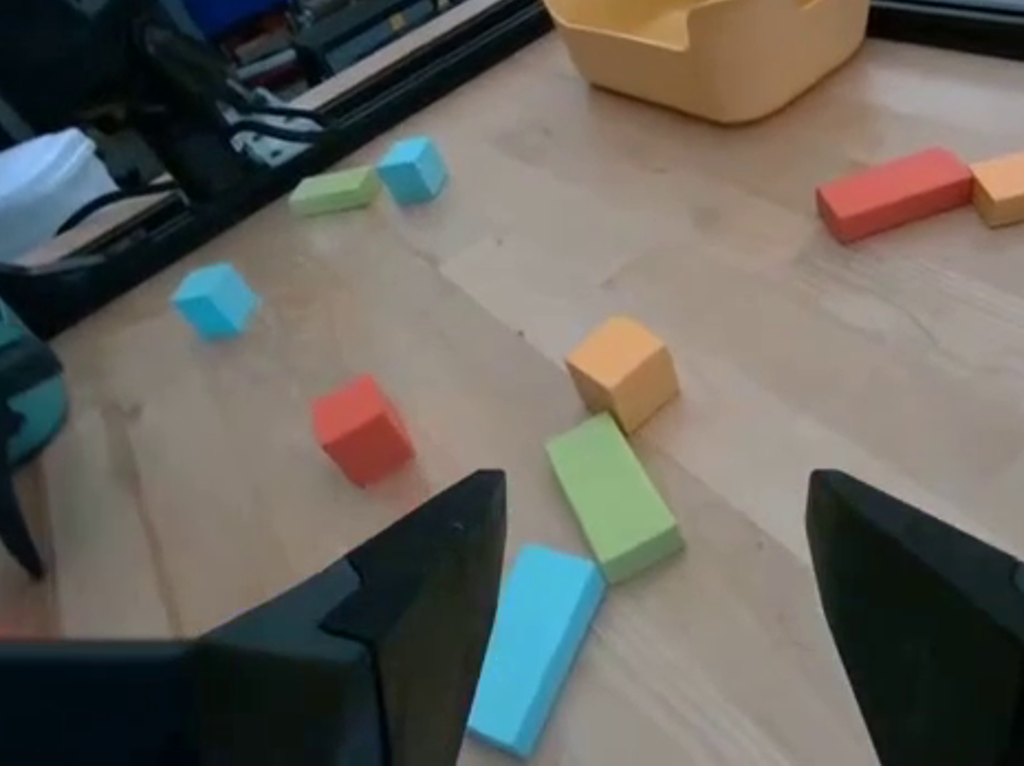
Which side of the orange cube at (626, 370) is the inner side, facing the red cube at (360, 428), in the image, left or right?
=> left
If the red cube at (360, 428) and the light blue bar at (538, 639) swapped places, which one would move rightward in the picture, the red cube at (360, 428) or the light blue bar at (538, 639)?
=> the red cube
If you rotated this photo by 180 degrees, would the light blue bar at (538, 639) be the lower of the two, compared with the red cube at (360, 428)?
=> no
